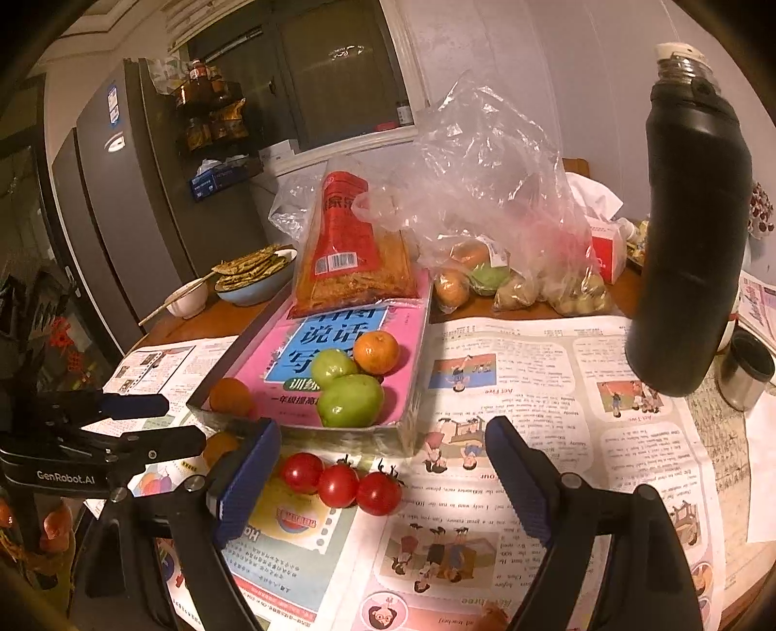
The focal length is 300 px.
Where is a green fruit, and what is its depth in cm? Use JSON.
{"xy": [351, 402], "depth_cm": 20.8}
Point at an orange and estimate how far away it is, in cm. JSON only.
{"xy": [376, 349], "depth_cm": 25.9}
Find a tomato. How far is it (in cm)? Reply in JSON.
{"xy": [303, 470], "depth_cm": 18.8}
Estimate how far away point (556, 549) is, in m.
0.05
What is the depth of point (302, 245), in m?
0.44
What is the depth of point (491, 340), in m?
0.29
